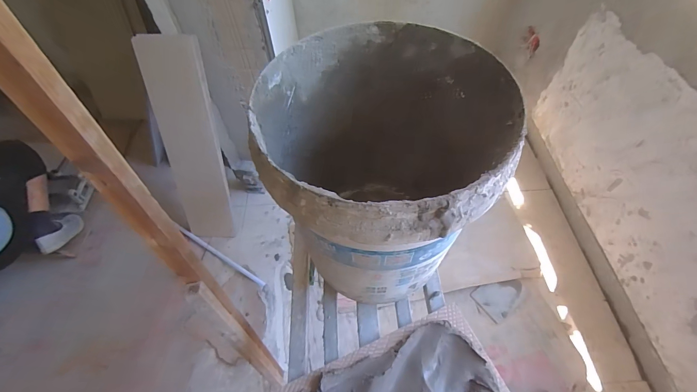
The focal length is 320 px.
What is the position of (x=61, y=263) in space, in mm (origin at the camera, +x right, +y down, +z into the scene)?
(-1192, 280, 1318)

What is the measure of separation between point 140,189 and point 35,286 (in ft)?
4.79

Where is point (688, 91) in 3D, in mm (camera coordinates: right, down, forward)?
(913, -280, 851)

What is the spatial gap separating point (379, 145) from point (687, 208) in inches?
36.80

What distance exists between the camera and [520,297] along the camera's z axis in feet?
3.88

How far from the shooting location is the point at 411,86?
0.51 meters

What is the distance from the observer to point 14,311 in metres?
1.28

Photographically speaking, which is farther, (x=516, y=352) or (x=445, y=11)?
(x=445, y=11)

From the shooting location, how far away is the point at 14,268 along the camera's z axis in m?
1.23

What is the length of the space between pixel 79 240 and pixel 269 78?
1464mm

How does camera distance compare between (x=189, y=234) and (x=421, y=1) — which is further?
(x=421, y=1)

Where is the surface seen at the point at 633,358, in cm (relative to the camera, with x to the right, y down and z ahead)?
(97.3, 55.5, 108.4)

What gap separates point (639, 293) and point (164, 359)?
1.63 metres

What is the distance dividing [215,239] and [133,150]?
812mm

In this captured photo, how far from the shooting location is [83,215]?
54.03 inches

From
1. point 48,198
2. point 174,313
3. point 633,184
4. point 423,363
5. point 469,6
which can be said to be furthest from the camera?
point 469,6

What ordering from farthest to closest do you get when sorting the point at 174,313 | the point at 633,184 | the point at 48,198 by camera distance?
the point at 48,198, the point at 174,313, the point at 633,184

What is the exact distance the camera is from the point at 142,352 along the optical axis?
1114 mm

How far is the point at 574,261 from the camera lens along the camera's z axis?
1324mm

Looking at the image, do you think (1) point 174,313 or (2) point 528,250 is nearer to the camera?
(1) point 174,313

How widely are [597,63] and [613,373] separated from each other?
111.6 cm

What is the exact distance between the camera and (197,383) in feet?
3.51

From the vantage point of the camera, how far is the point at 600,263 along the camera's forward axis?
1.20 m
